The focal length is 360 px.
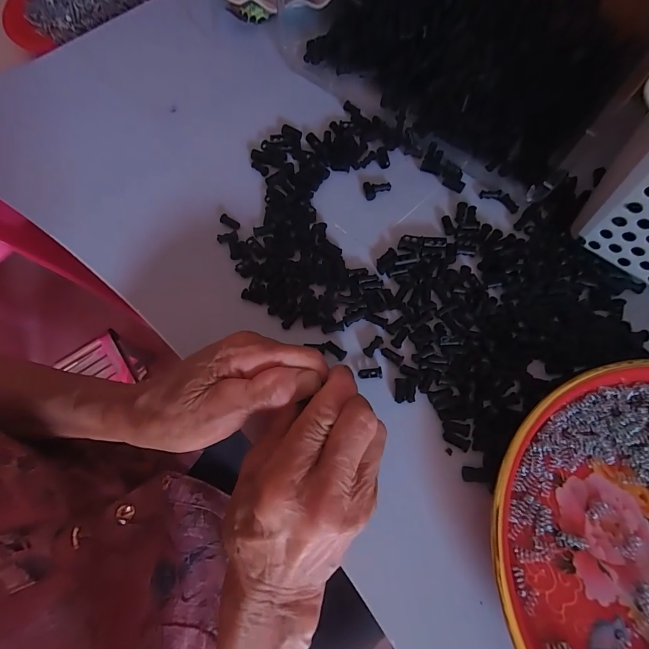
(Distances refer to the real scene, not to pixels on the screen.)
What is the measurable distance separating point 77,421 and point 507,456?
263mm

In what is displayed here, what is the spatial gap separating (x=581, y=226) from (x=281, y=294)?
0.758ft

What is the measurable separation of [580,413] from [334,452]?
16.4cm

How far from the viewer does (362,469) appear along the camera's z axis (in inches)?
7.09

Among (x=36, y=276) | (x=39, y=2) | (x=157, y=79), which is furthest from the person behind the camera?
(x=36, y=276)

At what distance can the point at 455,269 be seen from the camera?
0.276 metres

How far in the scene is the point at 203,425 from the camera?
181 millimetres

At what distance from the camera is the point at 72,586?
0.630 feet

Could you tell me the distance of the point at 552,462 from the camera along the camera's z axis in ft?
0.719

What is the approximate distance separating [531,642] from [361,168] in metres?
0.339

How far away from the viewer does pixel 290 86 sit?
0.382 m

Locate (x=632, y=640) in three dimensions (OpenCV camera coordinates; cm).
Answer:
(16.0, 16.4, 18.6)

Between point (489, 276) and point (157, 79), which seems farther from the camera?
point (157, 79)

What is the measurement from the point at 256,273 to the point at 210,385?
121mm

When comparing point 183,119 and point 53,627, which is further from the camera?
point 183,119

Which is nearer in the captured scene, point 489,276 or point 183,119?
point 489,276

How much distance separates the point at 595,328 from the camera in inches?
9.98

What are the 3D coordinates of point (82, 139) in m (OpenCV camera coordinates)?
(-0.335, -0.256, 0.497)

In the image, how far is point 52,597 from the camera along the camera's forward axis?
0.179 meters

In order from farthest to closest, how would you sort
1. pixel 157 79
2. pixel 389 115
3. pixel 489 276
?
pixel 157 79 > pixel 389 115 > pixel 489 276

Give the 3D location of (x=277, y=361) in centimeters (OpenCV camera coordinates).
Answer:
(-2.6, 2.0, 19.7)

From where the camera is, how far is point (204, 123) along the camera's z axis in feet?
1.450

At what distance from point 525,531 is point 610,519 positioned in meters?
0.051
